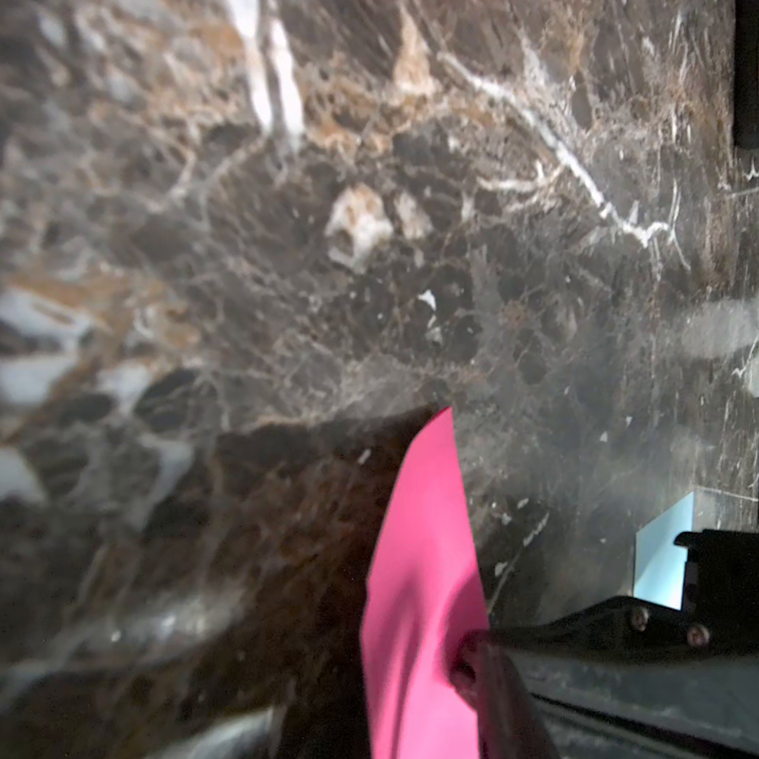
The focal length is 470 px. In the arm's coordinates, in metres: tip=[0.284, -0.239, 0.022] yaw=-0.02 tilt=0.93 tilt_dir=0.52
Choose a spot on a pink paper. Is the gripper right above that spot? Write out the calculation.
Pink paper: at (423, 608)
Where the gripper would land: (431, 674)
Error right in the picture: about 0.000 m
Error up in the picture: about 0.013 m
Picture right, in the arm's axes = (cos(yaw), sin(yaw)) = (cos(-0.02), sin(-0.02)) = (1.000, -0.020)
Picture up, in the arm's axes = (-sin(yaw), cos(yaw)) = (0.020, 1.000)
Move = error right * picture right + error up * picture up = 0.000 * (1.000, -0.020) + 0.013 * (0.020, 1.000) = (0.000, 0.013) m
New position = tip + move = (0.284, -0.239) + (0.000, 0.013) = (0.284, -0.226) m
Distance to move = sqrt(0.000^2 + 0.013^2) = 0.013 m
Lined up (within 0.02 m)? 0.013 < 0.02, so yes
